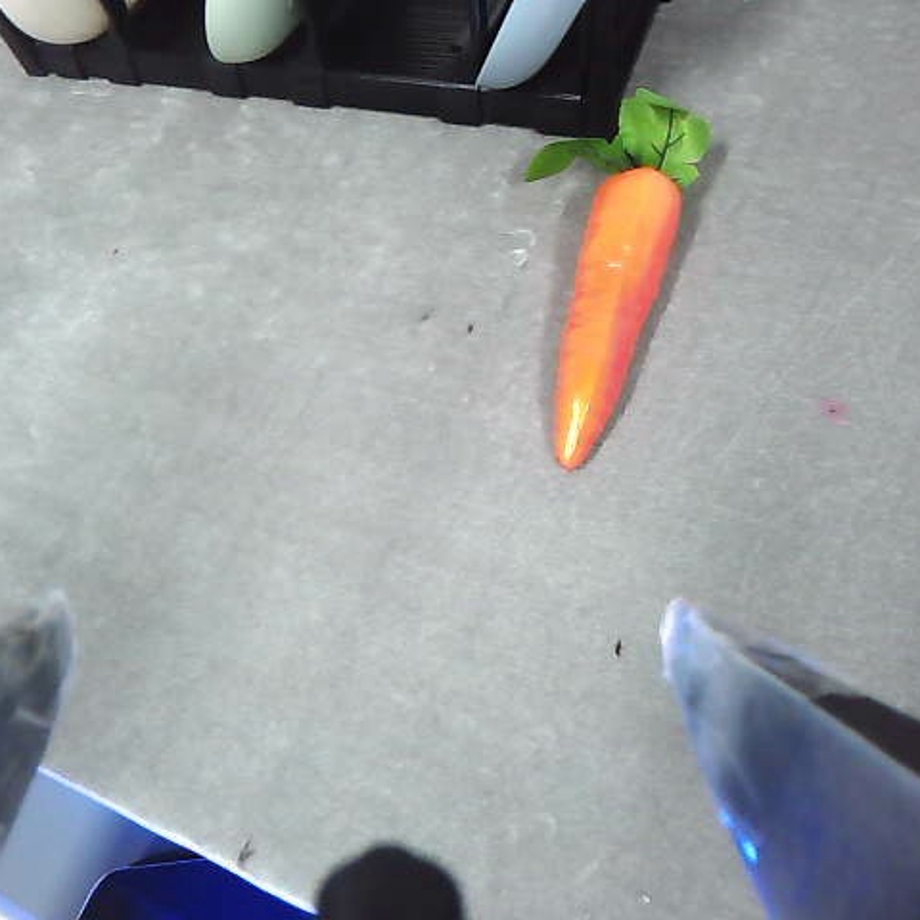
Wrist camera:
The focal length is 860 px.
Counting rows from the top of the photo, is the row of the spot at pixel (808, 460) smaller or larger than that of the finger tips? smaller
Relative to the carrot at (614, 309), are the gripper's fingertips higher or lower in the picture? lower
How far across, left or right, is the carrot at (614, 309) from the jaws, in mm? 102 mm right
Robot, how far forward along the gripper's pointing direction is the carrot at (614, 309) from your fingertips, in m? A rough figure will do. 0.25 m
